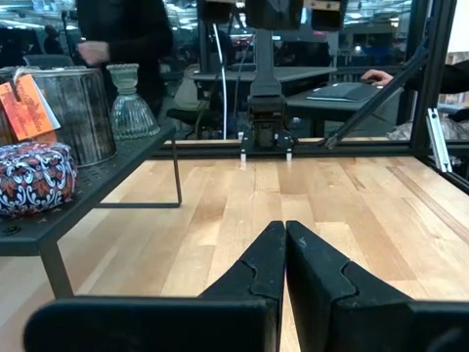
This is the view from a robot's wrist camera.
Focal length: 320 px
### How wide is the orange tag at (29, 113) from the gripper's point of view?
0.032 m

### How far is the orange tag at (29, 113) from me, looking through this camera?
0.267 m

